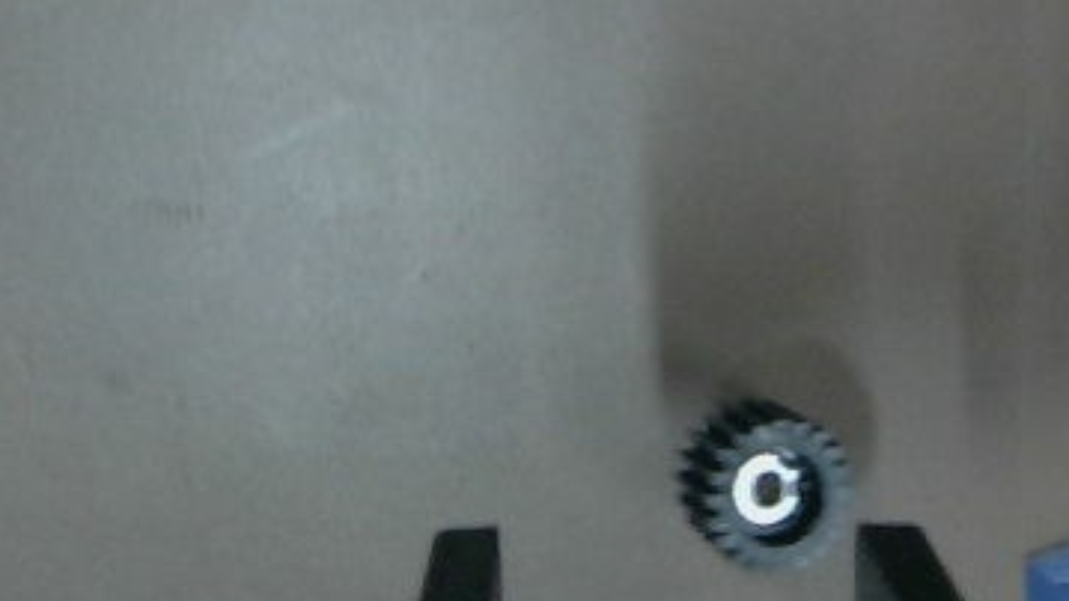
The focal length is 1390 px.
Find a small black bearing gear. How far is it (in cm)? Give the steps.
Pixel: (763, 474)
Edge pixels: (689, 443), (837, 528)
Span in pixels = sqrt((837 - 689)^2 + (528 - 443)^2) = 171 px
Physical span: about 2.4 cm
Depth = focal length * physical span / span in pixels = 1390 * 2.4 / 171 = 19.5 cm
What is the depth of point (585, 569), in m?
0.208
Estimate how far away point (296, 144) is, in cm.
20.3
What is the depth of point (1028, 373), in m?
0.194
